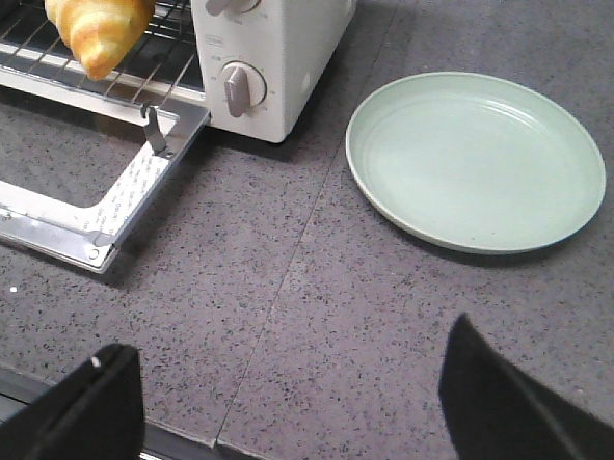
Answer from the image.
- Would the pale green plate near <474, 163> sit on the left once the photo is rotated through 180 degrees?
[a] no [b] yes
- b
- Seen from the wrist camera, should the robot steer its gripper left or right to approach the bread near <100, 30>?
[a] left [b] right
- a
